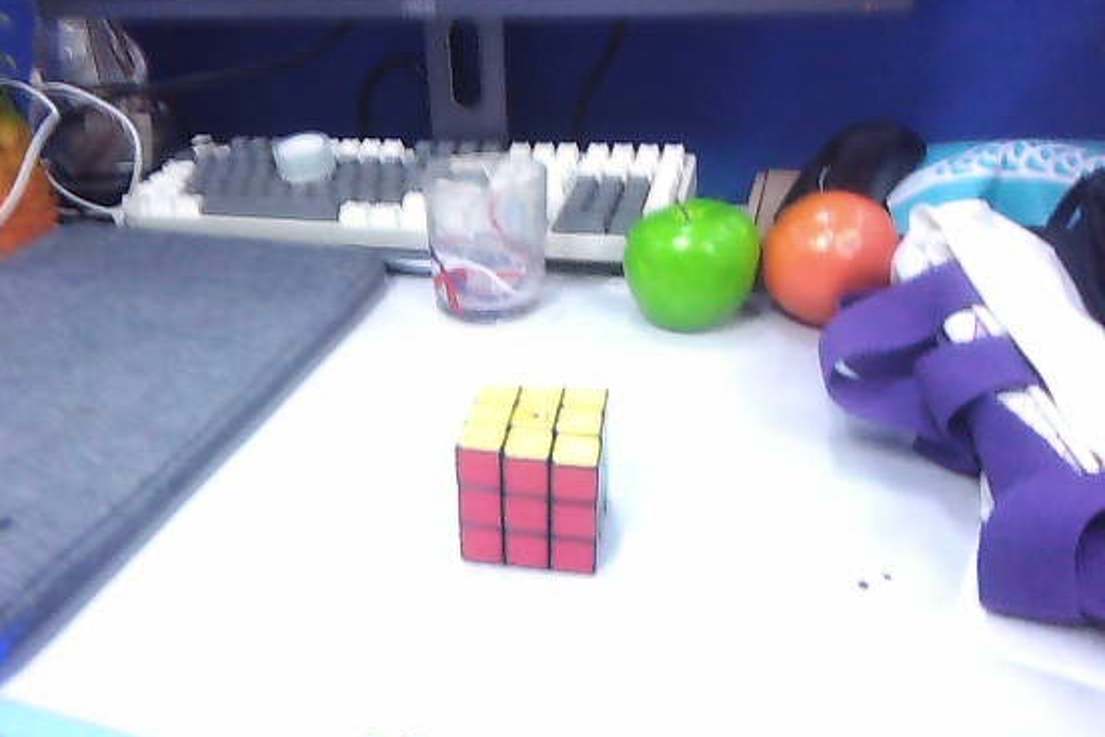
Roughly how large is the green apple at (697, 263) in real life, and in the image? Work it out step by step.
True size: about 7.8 cm
Edges: (629, 287), (760, 243)
Apparent size = sqrt((760 - 629)^2 + (287 - 243)^2) = 138 px
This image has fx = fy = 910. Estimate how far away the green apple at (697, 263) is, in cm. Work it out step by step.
Depth = focal length * true size / apparent size = 910 * 7.8 / 138 = 51.4 cm
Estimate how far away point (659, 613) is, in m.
0.350
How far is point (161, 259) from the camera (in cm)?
64.4
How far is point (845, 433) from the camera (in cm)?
45.0
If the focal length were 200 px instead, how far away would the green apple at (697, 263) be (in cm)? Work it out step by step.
Depth = focal length * true size / apparent size = 200 * 7.8 / 138 = 11.3 cm
